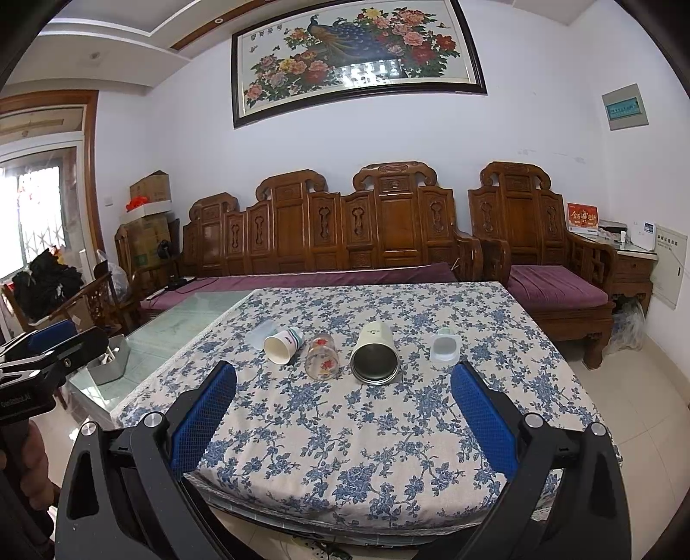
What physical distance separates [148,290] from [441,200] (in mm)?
2165

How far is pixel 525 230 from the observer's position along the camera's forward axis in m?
1.348

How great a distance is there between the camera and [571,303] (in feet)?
2.771

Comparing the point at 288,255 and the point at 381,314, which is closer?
the point at 381,314

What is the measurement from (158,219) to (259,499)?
229.2 centimetres

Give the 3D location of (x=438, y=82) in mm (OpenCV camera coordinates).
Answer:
(614, -1344, 1245)

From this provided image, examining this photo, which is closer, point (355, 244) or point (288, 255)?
point (355, 244)

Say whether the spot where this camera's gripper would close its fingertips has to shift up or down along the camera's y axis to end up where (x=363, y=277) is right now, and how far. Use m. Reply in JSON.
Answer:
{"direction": "up", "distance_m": 0.108}

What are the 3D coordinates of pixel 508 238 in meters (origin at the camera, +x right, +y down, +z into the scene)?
(1.013, -0.318, 1.388)

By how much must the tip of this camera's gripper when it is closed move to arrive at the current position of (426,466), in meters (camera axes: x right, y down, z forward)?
(0.113, 0.205, 0.165)

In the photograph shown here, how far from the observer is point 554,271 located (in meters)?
1.152

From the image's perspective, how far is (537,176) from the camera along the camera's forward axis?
1259mm

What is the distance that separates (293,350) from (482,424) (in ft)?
1.740

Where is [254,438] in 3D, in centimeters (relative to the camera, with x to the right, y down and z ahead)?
(-14.6, 24.3, 36.9)

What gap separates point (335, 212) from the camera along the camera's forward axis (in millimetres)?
1654

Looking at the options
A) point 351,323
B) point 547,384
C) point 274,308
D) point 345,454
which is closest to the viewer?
point 345,454

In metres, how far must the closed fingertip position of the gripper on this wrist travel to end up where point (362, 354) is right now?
0.371

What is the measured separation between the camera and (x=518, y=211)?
4.412ft

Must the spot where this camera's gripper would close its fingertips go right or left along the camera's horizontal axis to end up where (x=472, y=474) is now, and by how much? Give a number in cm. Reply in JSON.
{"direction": "right", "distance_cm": 17.3}

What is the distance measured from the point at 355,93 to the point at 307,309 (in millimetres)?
1478

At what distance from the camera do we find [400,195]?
1.538 m

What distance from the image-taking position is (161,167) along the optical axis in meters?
1.917

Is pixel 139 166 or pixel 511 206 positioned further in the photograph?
pixel 139 166

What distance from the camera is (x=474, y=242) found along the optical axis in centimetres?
97.4

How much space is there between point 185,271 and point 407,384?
217.8 cm

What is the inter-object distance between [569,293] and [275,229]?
1785mm

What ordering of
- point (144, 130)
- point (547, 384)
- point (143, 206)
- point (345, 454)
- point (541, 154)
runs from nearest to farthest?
point (345, 454) < point (547, 384) < point (541, 154) < point (143, 206) < point (144, 130)
